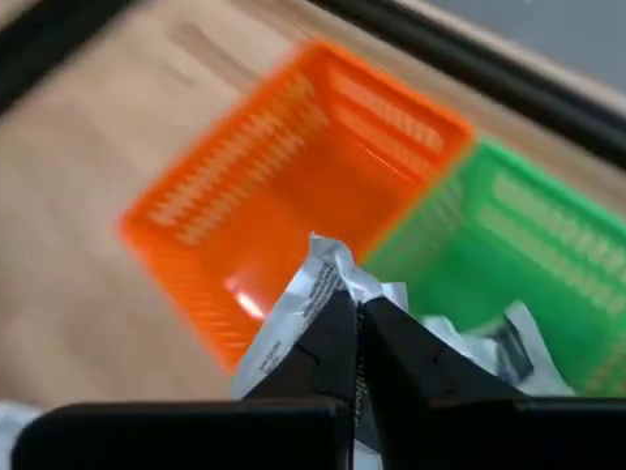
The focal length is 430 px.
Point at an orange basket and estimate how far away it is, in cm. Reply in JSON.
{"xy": [321, 158], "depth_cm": 26.7}
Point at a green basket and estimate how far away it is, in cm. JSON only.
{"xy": [504, 240], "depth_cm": 21.8}
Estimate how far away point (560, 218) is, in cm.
18.1
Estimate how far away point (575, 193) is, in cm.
17.1
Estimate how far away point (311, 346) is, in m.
0.074
